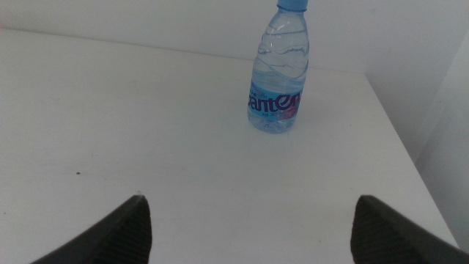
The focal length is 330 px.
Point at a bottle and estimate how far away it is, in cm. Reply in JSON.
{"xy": [281, 61], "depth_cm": 38.2}
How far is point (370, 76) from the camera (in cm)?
63.8
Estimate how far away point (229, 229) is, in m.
0.294
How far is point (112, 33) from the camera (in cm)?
61.6
